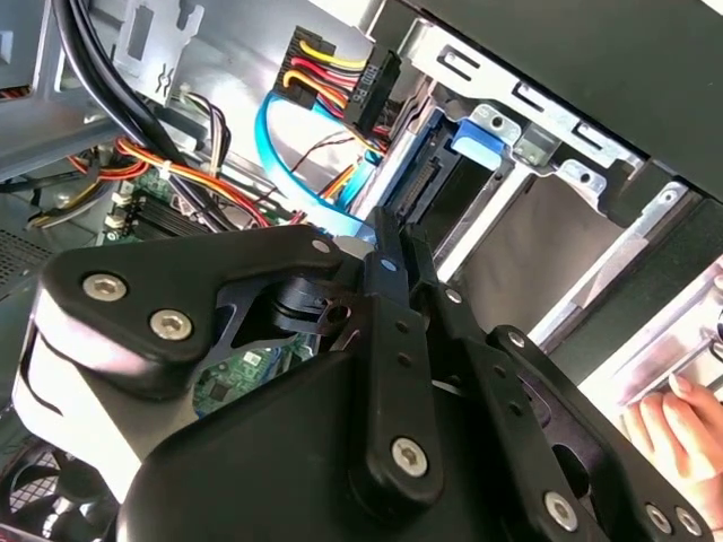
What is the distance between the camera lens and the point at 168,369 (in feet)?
0.221

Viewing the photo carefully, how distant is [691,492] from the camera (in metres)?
0.338

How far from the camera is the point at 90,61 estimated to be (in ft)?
0.581

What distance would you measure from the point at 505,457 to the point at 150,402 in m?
0.057

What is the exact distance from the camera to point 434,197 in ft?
0.534

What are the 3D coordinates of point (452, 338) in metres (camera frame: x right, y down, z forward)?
(0.022, 0.017, 0.107)

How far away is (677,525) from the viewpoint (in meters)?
0.078

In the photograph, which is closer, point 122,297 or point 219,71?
point 122,297

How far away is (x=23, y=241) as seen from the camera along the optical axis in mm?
310

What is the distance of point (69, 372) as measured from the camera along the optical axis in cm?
6.9

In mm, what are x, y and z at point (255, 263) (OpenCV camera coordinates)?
(-23, -1, 97)

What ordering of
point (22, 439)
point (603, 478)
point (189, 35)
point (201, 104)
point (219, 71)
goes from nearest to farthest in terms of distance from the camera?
point (603, 478) < point (189, 35) < point (201, 104) < point (219, 71) < point (22, 439)

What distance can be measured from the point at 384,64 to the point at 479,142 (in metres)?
0.040

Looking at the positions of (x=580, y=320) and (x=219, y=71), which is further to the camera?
(x=219, y=71)

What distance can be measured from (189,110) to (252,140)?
0.147 feet

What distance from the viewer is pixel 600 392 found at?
389mm

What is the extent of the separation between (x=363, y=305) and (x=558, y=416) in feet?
0.166

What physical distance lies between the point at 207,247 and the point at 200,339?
0.027 m

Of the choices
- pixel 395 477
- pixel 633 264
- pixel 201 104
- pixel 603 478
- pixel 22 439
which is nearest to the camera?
pixel 395 477

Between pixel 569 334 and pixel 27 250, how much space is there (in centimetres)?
34.0

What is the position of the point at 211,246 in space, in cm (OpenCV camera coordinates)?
(-3.1, -0.5, 9.4)

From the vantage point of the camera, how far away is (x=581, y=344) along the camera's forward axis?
0.161 metres

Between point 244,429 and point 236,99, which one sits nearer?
point 244,429
